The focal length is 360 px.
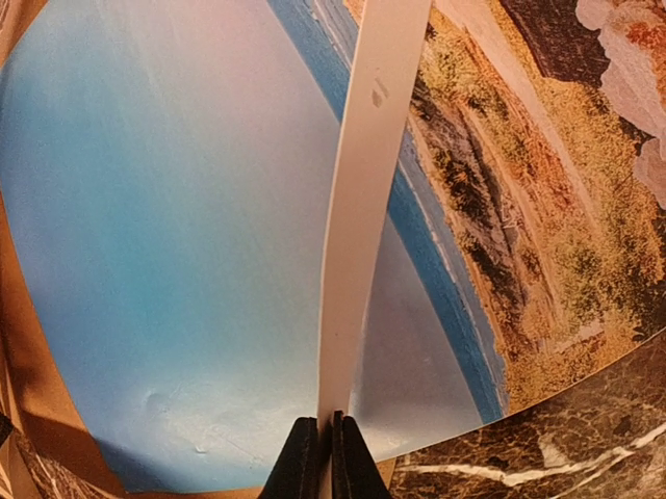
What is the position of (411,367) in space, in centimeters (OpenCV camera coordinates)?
(2.8, 3.7, 10.6)

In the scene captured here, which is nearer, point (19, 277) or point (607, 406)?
point (607, 406)

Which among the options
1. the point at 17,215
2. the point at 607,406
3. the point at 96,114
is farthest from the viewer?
the point at 17,215

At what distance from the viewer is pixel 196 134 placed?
4.65 inches

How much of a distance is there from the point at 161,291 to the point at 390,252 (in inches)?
3.46

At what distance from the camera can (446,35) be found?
3.64 inches

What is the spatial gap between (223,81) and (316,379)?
0.109 meters

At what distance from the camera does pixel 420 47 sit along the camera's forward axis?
3.74 inches

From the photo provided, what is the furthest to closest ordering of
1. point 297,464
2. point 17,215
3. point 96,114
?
point 17,215
point 96,114
point 297,464

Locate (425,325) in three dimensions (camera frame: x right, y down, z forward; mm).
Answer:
(31, 23, 104)

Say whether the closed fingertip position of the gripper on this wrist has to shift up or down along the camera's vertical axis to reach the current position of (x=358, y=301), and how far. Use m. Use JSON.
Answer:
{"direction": "up", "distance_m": 0.036}

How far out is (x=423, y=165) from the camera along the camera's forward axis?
9.9cm

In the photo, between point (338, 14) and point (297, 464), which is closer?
point (297, 464)

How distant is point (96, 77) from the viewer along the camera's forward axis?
5.15 inches

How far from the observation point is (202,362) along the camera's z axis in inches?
5.00

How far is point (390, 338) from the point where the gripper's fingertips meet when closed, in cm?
3.5

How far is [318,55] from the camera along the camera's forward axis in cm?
10.4

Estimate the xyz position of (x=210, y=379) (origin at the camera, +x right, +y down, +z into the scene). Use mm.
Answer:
(-44, 50, 127)

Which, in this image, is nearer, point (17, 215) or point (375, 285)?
point (375, 285)

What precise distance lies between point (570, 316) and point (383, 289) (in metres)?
0.061

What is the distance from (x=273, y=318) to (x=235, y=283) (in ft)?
0.058

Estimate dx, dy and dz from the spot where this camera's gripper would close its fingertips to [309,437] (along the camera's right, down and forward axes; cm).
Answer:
(-0.4, -0.6, -1.4)

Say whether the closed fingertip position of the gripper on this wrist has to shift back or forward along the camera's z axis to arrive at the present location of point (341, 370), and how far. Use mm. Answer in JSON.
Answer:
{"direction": "forward", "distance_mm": 18}

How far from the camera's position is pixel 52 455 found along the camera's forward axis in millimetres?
180

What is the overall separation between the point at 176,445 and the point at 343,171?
0.456 feet

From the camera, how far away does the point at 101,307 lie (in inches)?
5.52

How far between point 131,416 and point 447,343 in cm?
14.7
